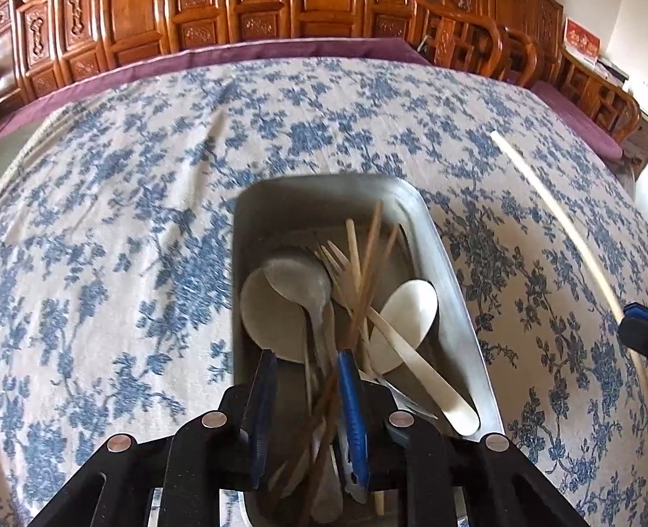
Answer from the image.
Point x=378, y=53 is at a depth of 0.846 metres.
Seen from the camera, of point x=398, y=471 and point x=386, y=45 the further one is point x=386, y=45.
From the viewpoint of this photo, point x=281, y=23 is 0.893 metres away.
